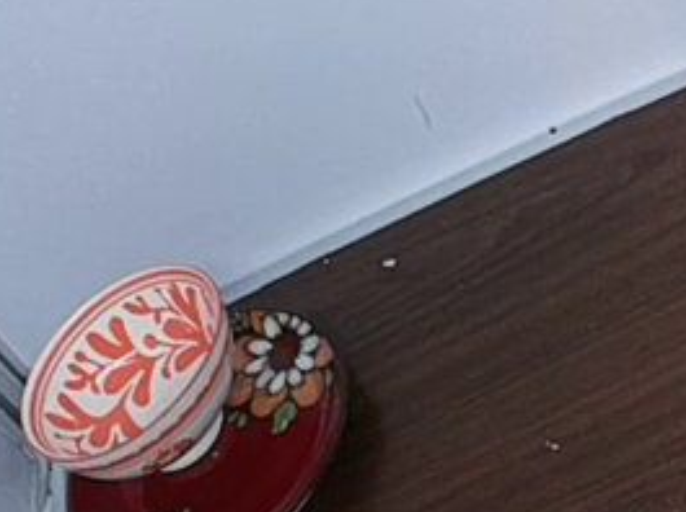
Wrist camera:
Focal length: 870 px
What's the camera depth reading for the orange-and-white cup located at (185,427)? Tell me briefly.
It's 14.4 inches away.
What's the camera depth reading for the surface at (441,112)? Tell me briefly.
It's 19.6 inches away.
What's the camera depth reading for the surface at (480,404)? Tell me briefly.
It's 14.8 inches away.
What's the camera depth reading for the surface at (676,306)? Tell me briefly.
It's 14.4 inches away.
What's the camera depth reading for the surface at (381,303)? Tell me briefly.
It's 17.8 inches away.
